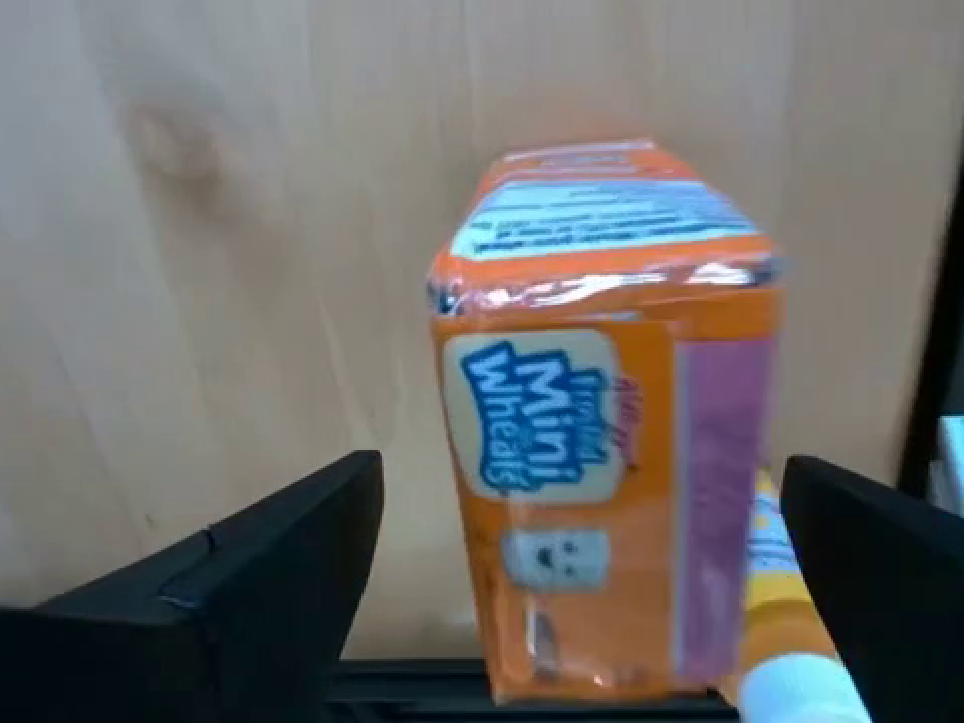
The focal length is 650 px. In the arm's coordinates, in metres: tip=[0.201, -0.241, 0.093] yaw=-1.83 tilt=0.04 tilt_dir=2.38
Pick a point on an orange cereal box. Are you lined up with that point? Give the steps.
Orange cereal box: at (605, 300)
Going straight down, the gripper lands at: (580, 481)
Gap right in the picture ≈ 0.000 m
Gap up in the picture ≈ 0.039 m
Picture right, in the arm's axes = (cos(yaw), sin(yaw)) = (cos(-1.83), sin(-1.83)) = (-0.256, -0.967)
Picture up, in the arm's axes = (-sin(yaw), cos(yaw)) = (0.967, -0.256)
Move = gap right × picture right + gap up × picture up = 0.000 × (-0.256, -0.967) + 0.039 × (0.967, -0.256) = (0.038, -0.010) m
Goal = tip + move = (0.201, -0.241) + (0.038, -0.010) = (0.239, -0.251) m
Length of the move = √(0.038² + (-0.010)²) = 0.039 m
Lined up (within 0.02 m)? 0.039 ≥ 0.02, so no
